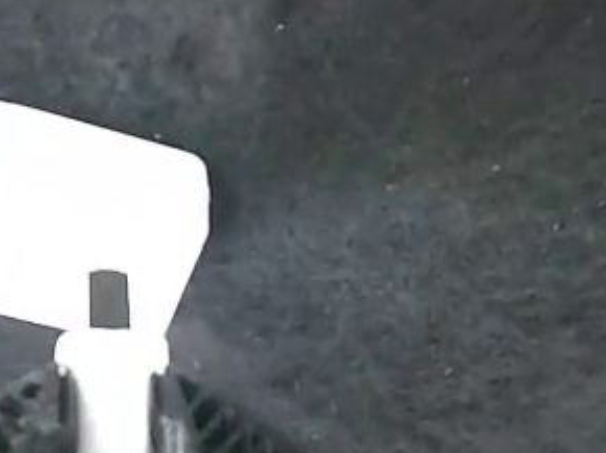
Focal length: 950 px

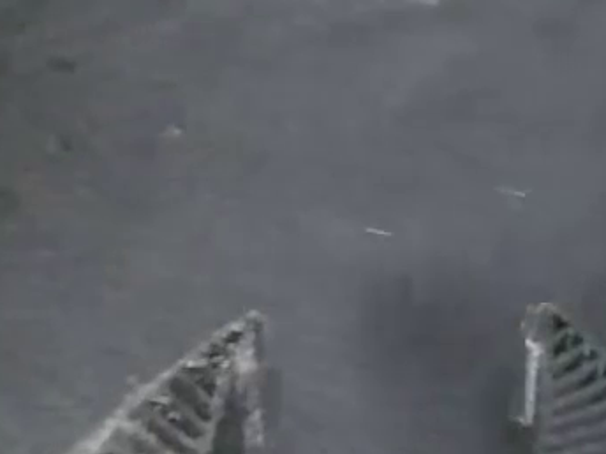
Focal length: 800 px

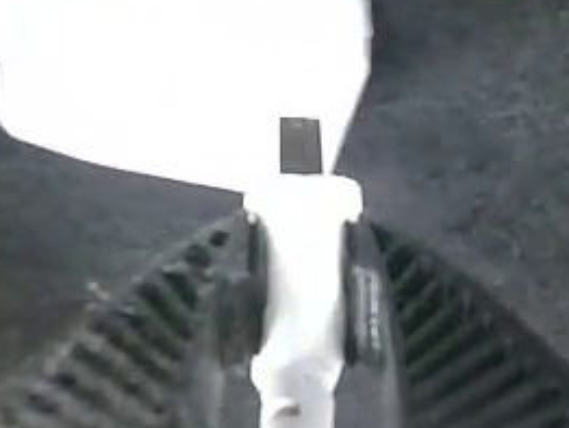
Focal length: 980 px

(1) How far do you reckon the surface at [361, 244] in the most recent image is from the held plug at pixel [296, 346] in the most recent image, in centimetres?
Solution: approx. 1.5 cm
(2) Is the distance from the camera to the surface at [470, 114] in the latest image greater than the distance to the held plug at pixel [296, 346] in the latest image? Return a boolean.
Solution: true
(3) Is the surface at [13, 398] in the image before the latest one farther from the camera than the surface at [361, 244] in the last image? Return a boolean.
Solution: true
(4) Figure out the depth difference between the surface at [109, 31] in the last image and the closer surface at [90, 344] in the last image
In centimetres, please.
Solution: approx. 2.9 cm
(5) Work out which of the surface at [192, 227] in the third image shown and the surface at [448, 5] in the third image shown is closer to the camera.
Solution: the surface at [448, 5] in the third image shown
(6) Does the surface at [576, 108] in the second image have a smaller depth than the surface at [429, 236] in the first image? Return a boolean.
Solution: true
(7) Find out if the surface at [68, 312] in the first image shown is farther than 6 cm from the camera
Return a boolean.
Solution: true
